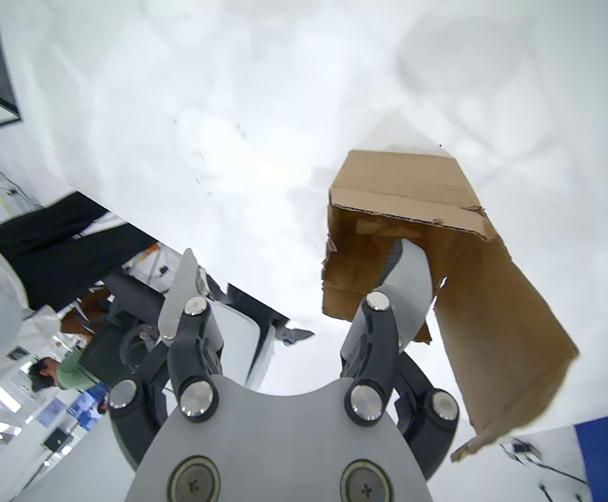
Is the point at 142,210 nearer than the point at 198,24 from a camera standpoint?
No

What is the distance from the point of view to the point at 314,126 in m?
0.189

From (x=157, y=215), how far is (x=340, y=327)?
12.70 inches

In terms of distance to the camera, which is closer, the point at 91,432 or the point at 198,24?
the point at 198,24

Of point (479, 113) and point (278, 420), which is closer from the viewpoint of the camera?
point (278, 420)

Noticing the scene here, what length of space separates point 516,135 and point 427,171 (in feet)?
0.233

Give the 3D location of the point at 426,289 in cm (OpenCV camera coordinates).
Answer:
(5.2, 1.8, 8.8)

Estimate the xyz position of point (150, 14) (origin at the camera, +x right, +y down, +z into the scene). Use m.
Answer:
(-0.122, -0.197, 0.178)

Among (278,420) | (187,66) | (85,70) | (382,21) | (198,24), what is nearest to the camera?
(278,420)

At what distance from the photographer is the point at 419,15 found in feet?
0.413

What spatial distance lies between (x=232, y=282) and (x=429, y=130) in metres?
0.327

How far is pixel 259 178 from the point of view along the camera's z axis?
239mm

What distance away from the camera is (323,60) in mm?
159

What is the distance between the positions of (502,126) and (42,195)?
248.9 cm

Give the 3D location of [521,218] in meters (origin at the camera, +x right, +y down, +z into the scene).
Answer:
(0.182, -0.019, 0.169)

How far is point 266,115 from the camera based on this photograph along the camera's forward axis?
0.648 feet

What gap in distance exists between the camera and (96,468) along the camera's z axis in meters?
0.267

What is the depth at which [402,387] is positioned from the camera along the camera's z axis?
0.259 ft

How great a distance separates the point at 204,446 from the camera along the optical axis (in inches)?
1.99

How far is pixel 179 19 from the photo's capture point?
174mm

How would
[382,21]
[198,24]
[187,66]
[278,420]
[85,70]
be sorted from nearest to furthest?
[278,420] → [382,21] → [198,24] → [187,66] → [85,70]

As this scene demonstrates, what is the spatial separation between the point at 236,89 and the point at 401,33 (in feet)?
0.433

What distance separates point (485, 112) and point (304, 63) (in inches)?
5.19
